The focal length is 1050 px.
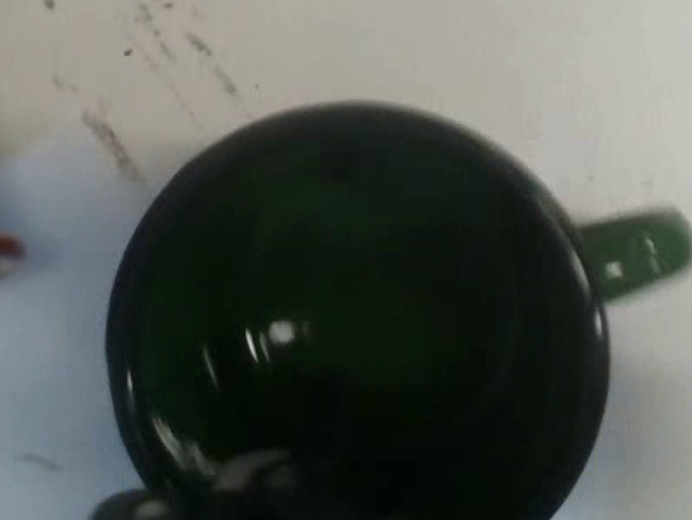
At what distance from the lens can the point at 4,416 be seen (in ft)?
0.923

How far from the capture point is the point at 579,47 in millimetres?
260

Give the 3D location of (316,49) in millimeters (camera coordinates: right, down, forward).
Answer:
(-8, -54, 266)

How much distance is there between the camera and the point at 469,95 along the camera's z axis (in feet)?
0.864

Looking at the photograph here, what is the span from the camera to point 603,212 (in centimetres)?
26.2

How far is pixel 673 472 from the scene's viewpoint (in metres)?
0.265

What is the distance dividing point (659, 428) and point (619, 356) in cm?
2.0

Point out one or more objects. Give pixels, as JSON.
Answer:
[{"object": "dark green mug", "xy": [356, 330]}]

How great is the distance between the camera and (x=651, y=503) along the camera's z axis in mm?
267

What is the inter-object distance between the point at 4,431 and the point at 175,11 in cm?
11.9

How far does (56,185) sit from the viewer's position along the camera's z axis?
0.276 meters

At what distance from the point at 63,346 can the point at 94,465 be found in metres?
0.032

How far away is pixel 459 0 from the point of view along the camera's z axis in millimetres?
262

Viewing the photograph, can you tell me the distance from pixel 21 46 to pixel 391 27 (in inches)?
3.80

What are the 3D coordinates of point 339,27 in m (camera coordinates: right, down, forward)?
(-0.002, -0.059, 0.265)
